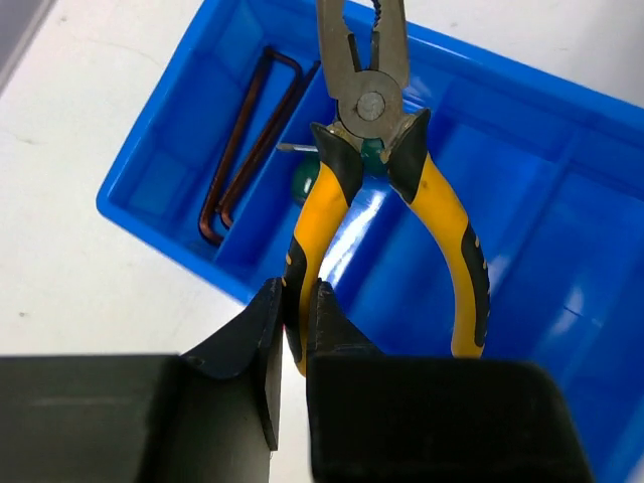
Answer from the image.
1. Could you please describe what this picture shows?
A black gripper holds a pair of pliers with yellow and black handles above a blue compartmented tray that has a few items in it, on a light surface.
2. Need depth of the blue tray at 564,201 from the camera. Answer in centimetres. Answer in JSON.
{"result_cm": 27.9}
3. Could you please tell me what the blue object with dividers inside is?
It is a plastic tray with several compartments.
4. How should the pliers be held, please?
Firmly, by the padded handles.
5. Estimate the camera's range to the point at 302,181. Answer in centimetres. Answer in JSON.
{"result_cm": 29.1}
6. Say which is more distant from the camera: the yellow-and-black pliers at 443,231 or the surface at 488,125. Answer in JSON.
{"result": "surface at 488,125"}
